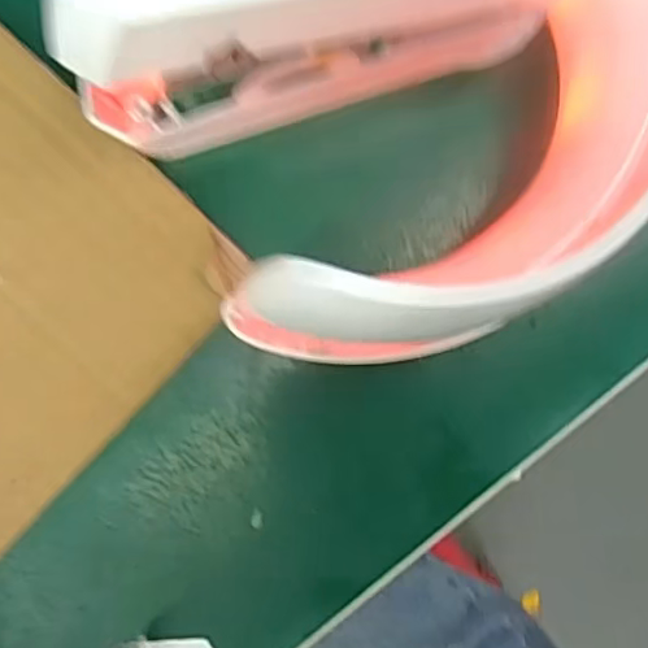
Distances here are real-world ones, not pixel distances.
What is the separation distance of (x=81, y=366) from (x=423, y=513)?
0.12 meters

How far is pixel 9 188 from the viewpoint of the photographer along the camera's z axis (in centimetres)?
22.2

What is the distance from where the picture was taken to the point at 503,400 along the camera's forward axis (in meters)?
0.23

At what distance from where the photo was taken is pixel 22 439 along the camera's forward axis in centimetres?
22.3

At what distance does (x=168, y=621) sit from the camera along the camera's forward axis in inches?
9.10

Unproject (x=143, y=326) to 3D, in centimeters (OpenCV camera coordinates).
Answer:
(-5.5, 0.1, 22.3)

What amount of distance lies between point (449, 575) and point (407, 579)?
4.2 centimetres

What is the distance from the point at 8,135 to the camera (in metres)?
0.22

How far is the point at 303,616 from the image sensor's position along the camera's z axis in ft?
0.77

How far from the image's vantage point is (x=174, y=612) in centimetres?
23.2

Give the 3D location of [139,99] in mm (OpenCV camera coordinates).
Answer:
(-51, -62, 200)

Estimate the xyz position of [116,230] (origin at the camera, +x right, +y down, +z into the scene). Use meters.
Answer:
(-0.064, -0.029, 0.222)

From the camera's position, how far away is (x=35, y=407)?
8.79 inches

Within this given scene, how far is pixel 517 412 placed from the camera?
0.763 ft
